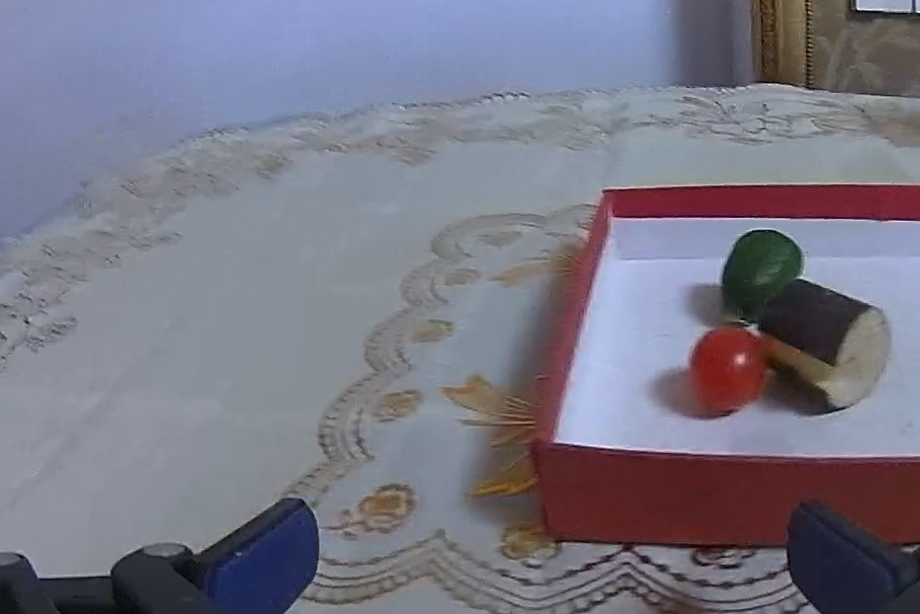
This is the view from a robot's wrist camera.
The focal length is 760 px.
<question>If the robot kept only the left half of the image, would the red tomato at pixel (728, 357) still be visible?</question>
<answer>no</answer>
<question>Suppose the green avocado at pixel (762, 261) gets nudged to the right in the picture; would it end up more centred?</question>
<answer>no</answer>
